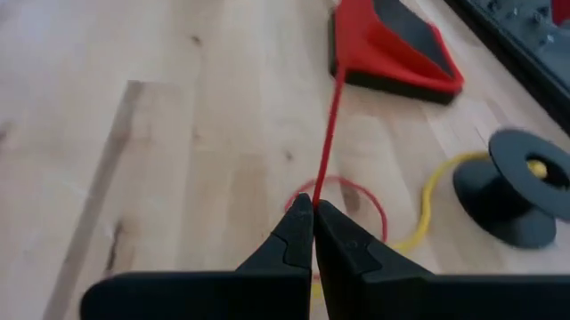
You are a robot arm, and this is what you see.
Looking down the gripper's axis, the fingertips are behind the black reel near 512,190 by 4 cm.
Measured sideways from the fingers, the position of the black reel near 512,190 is 11 cm right.
